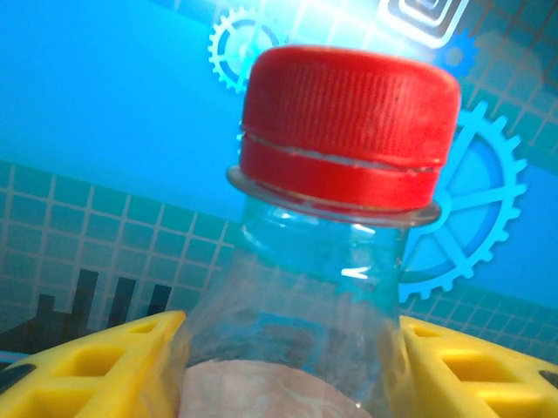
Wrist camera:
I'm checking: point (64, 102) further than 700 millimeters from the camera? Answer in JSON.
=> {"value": false}
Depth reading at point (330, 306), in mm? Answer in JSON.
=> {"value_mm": 66}
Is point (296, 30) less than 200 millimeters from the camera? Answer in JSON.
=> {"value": false}
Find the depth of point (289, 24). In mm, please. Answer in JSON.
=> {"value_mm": 339}
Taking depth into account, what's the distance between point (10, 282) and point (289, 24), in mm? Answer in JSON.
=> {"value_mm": 420}
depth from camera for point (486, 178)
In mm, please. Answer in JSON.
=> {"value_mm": 444}
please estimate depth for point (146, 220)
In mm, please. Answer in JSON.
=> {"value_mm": 388}
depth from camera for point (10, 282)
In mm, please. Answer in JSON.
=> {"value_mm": 385}
